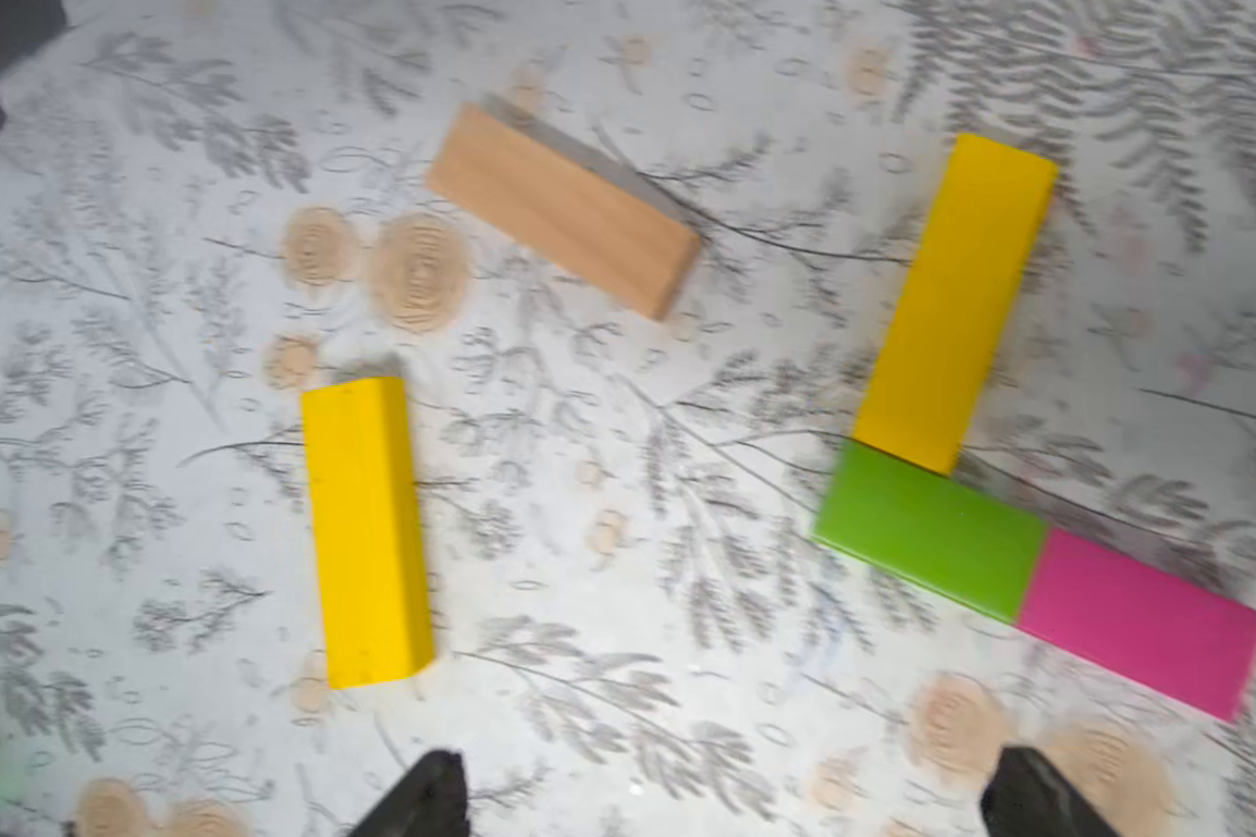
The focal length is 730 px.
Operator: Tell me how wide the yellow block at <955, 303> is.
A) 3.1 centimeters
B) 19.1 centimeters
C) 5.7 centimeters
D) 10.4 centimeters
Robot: A)
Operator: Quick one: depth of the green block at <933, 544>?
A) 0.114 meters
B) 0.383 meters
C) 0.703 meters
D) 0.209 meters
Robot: D)
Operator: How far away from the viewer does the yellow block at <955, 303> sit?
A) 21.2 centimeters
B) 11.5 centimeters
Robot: A)
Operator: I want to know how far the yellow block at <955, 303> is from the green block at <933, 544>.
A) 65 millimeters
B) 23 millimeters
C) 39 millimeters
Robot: A)
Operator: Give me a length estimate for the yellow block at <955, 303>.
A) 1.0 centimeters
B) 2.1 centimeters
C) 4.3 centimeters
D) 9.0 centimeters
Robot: D)
